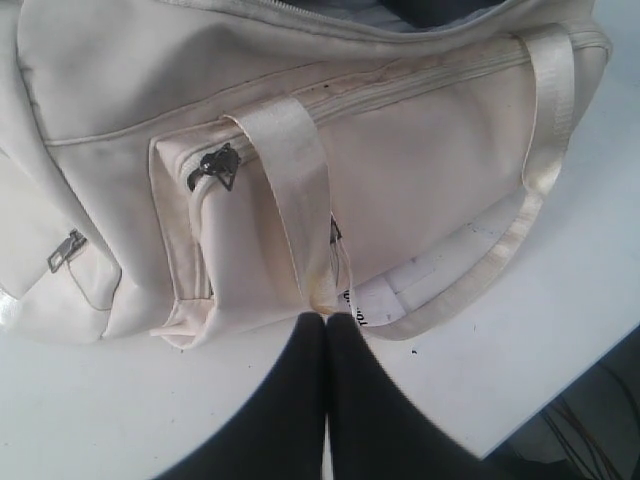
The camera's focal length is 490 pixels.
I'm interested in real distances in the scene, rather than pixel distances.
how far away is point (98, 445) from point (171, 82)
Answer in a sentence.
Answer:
Measured in 3D, the distance from point (171, 82) to point (98, 445) is 9 inches.
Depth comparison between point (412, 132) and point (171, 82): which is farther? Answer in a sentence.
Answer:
Checking point (412, 132) against point (171, 82), the farther from the camera turns out to be point (412, 132).
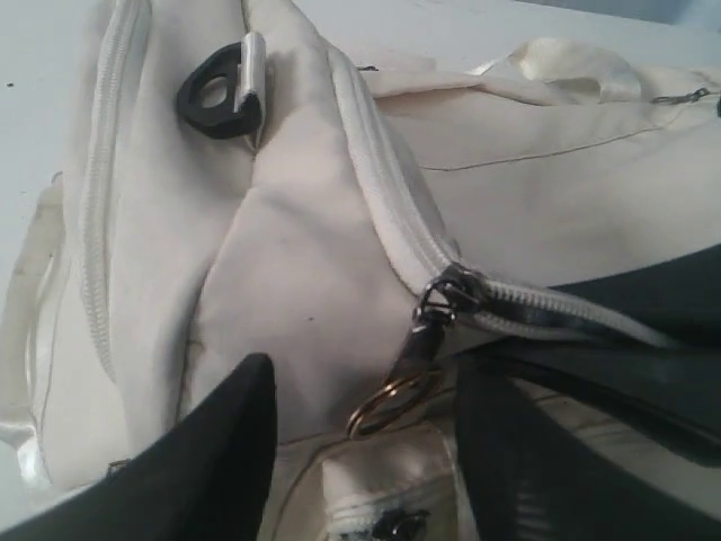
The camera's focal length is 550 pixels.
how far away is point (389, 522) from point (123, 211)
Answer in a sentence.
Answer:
Measured in 3D, the distance from point (123, 211) to point (389, 522) is 5 inches.
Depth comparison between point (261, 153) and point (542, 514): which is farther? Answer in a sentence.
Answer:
Checking point (261, 153) against point (542, 514), the farther from the camera turns out to be point (261, 153).
